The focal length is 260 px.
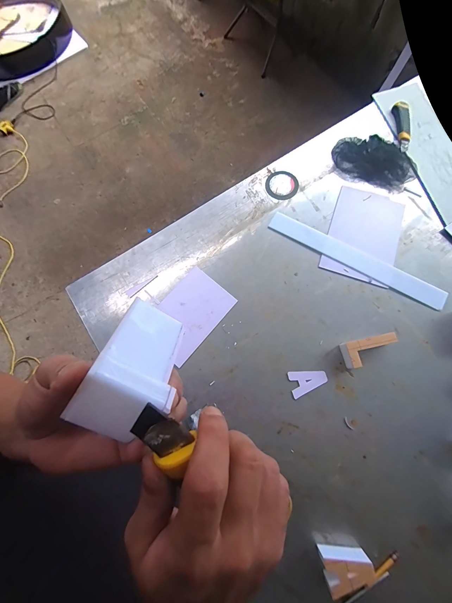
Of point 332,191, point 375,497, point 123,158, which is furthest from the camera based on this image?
point 123,158

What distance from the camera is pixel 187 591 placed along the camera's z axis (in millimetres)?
138

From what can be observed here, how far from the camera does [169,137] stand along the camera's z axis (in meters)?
1.811

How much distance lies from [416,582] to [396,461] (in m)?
0.208

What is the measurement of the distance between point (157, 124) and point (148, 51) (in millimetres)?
785

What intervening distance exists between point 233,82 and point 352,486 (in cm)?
242.2

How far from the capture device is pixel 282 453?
555 mm

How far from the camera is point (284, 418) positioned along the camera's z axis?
57.2cm

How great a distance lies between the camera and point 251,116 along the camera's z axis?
181.4 cm

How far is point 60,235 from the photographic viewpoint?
165.2 cm

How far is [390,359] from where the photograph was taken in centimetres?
60.4

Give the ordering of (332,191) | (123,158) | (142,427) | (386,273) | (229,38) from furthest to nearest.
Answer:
(229,38)
(123,158)
(332,191)
(386,273)
(142,427)

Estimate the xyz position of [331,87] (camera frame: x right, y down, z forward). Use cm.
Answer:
(68.3, -138.3, 171.0)

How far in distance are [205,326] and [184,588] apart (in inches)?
19.75

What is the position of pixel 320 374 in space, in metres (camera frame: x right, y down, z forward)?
(0.213, 0.164, 0.599)

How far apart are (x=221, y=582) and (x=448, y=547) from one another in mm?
666

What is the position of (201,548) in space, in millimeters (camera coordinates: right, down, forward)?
(-12, 123, 132)

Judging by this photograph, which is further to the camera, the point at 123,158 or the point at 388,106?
the point at 123,158

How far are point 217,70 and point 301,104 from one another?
2.375ft

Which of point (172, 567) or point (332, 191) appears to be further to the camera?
point (332, 191)

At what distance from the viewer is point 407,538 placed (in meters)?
0.518

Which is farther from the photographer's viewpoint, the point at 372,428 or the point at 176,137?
the point at 176,137

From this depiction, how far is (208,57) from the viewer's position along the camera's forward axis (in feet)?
6.656
